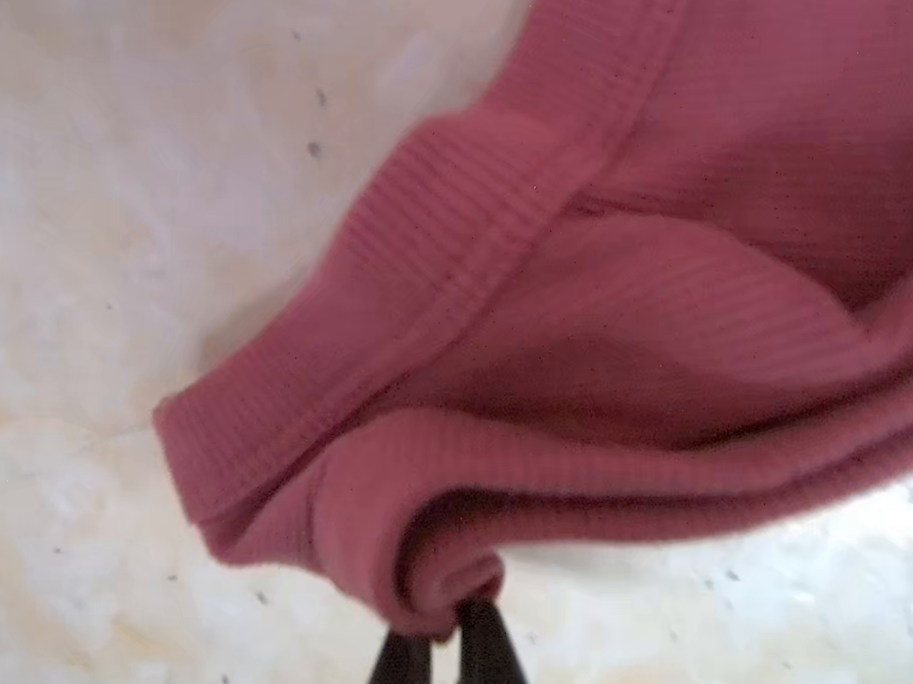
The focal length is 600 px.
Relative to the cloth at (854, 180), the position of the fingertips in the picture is lower.
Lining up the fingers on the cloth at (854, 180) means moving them 5.5cm to the right and 6.5cm up.
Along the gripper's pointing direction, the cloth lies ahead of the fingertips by 1.5cm.
